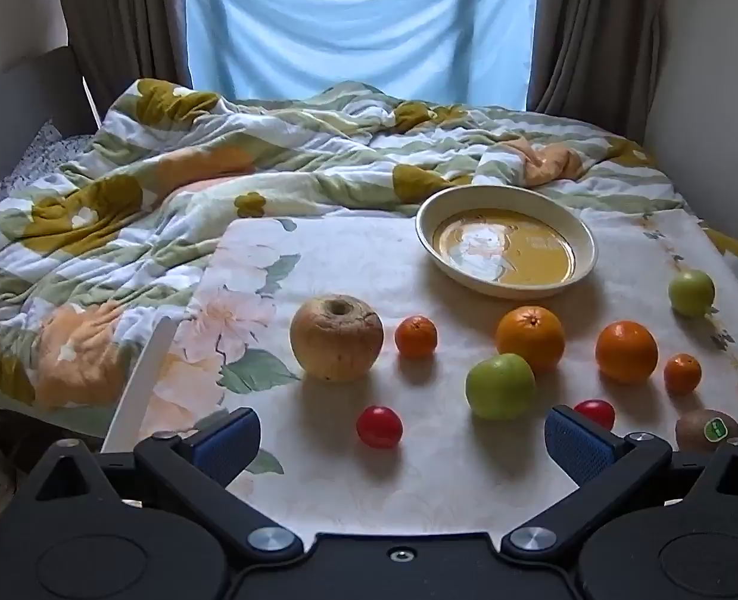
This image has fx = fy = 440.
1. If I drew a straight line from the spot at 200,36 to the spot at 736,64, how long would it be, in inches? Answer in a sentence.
The spot at 736,64 lies at a distance from the spot at 200,36 of about 70 inches.
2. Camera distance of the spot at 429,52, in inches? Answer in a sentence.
The spot at 429,52 has a depth from the camera of 57 inches.
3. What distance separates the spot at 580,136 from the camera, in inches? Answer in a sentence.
The camera sees the spot at 580,136 at a depth of 46 inches.
